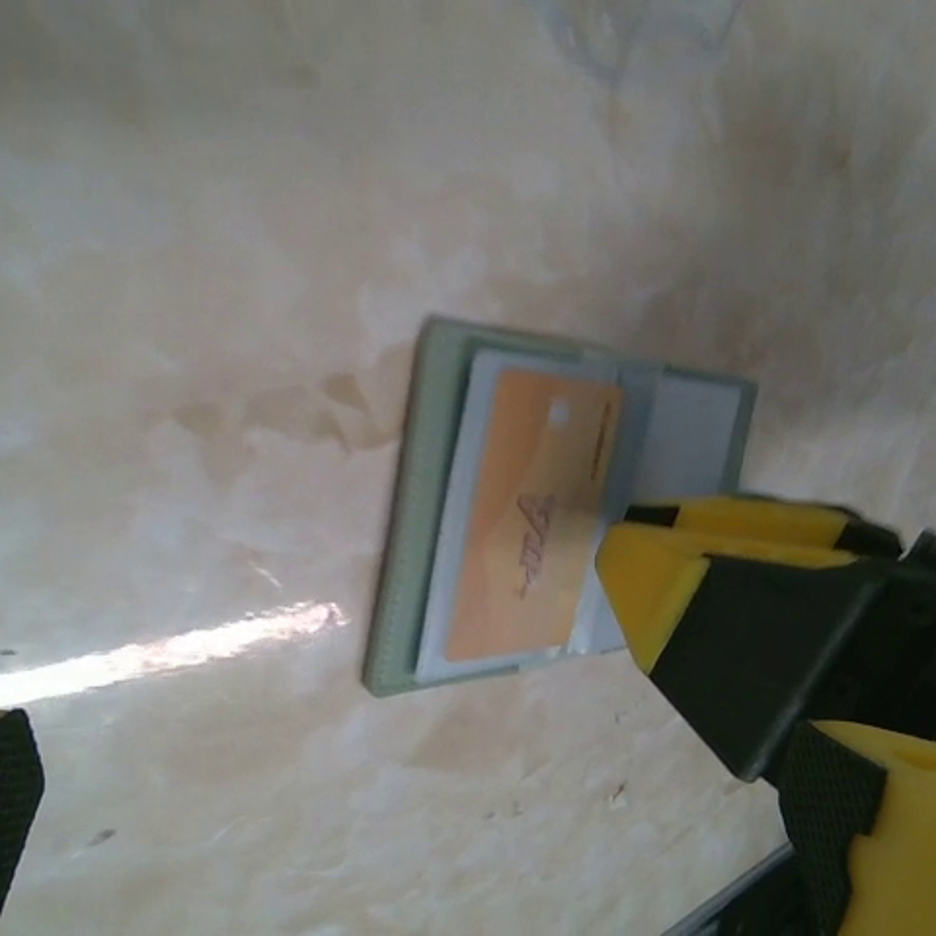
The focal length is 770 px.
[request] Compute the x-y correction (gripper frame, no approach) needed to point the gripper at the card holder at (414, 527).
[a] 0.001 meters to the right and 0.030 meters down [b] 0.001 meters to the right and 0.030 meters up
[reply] a
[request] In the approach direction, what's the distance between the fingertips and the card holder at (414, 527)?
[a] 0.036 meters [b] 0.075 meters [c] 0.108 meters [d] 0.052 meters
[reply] c
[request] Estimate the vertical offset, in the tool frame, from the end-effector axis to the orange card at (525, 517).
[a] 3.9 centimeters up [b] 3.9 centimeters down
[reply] b
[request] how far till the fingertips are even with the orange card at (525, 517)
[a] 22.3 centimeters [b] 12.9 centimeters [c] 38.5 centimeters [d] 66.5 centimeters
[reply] b
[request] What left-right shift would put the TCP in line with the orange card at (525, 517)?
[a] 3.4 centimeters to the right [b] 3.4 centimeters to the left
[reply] a
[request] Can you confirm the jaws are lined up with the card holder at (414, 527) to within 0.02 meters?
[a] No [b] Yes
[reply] a
